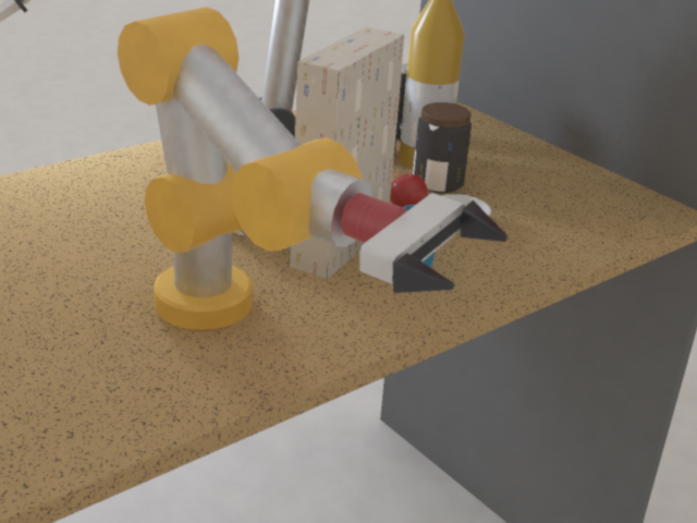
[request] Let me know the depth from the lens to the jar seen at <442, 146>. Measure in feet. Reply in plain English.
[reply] 5.2 feet.
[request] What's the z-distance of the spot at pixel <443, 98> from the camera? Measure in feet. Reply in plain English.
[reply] 5.4 feet.
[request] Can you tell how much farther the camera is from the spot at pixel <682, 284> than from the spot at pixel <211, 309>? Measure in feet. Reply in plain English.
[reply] Approximately 1.6 feet.
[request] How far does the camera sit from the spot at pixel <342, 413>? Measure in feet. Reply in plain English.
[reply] Maybe 8.4 feet.
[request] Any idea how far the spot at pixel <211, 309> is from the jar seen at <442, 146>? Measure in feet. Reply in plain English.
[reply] roughly 1.8 feet
